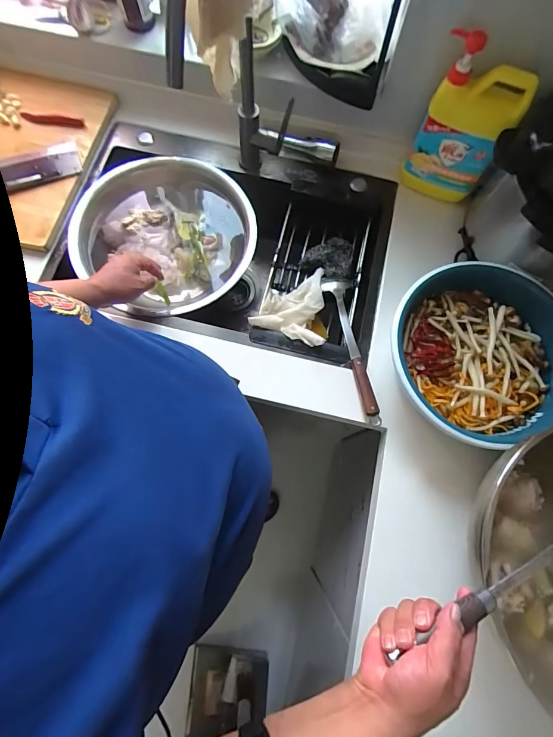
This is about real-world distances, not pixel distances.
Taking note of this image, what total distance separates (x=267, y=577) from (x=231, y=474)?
1176 millimetres

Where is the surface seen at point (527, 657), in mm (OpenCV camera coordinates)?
(315, 364, 460)

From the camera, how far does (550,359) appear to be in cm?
62.2

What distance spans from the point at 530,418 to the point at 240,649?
47.01 inches

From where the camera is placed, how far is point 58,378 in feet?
0.787

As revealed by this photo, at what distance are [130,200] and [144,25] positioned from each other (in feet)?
1.071

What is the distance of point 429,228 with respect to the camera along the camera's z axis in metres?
0.823

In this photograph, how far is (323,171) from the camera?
814 mm

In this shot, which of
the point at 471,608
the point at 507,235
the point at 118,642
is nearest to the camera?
the point at 118,642

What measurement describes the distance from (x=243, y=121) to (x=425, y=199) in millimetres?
420

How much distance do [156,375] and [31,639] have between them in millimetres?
196

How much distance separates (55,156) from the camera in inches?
29.54

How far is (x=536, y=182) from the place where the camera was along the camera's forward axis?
54.4 cm

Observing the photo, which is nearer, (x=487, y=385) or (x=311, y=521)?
(x=487, y=385)

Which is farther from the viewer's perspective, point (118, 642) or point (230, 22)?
point (230, 22)

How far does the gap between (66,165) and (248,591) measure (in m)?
1.377

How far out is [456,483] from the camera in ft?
2.389

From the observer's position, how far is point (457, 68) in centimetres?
59.5

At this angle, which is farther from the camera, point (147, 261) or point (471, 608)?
point (147, 261)

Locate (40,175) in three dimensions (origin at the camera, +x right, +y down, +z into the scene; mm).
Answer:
(-475, -389, 736)

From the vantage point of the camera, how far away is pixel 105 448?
23.6 centimetres

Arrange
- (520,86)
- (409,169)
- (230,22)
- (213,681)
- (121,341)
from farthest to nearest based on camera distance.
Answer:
1. (213,681)
2. (409,169)
3. (520,86)
4. (230,22)
5. (121,341)

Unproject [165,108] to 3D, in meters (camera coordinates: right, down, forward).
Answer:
(-0.253, -0.592, 0.833)
